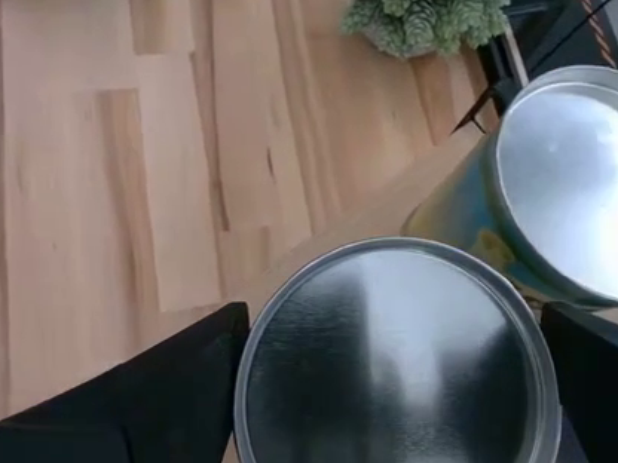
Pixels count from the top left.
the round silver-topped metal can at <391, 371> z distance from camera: 0.101 metres.
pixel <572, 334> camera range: 0.088 metres.
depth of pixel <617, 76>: 0.131 metres.
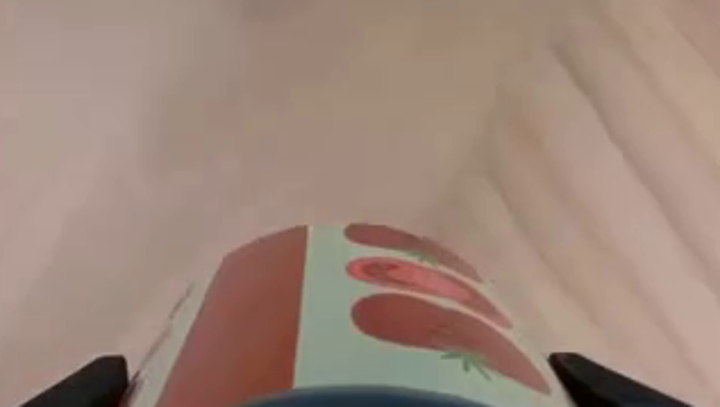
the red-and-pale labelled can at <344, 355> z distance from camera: 0.068 metres.
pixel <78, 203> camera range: 0.192 metres.
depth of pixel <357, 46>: 0.201 metres.
